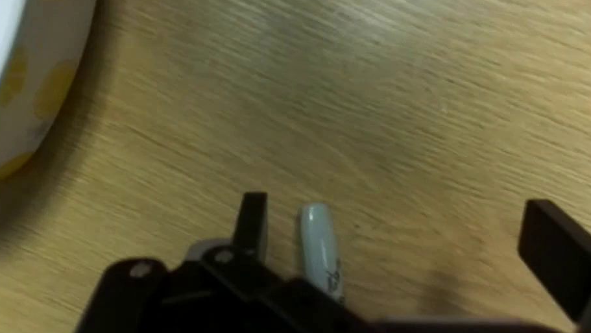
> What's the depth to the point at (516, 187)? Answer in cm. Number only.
22.0
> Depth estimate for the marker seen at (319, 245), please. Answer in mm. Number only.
215
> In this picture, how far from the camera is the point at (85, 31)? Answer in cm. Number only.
20.8
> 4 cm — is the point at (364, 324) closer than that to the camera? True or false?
False.
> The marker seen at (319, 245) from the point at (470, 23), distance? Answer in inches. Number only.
4.8
